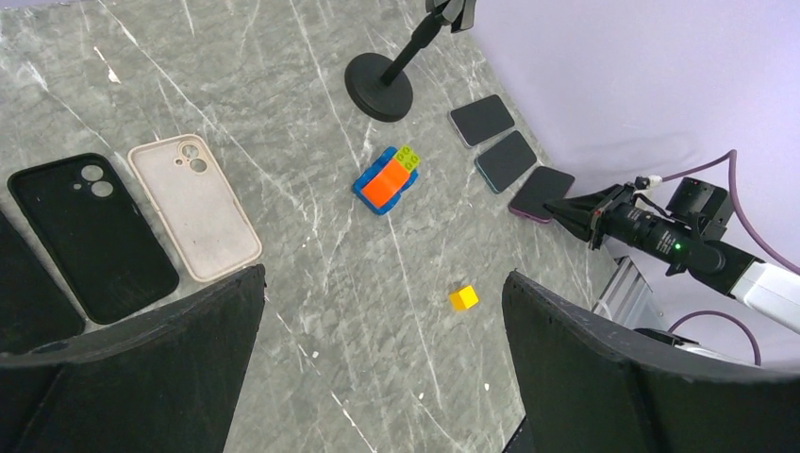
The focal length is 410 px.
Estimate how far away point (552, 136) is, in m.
0.800
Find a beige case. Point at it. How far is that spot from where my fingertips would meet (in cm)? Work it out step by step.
Where the fingertips would meet: pixel (382, 277), depth ≈ 14.9 cm
Beige case: pixel (193, 205), depth ≈ 41.5 cm
Forward = object depth − fingertip depth = 41.5 − 14.9 = 26.6 cm
Right of the fingertips ≈ -20.4 cm
Down from the fingertips ≈ -4.2 cm
Total distance = √(forward² + right² + down²) = √(26.6² + (-20.4)² + (-4.2)²) = 33.8 cm
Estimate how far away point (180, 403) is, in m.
0.093
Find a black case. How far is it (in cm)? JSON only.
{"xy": [91, 236], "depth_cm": 36.1}
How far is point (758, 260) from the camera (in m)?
0.479
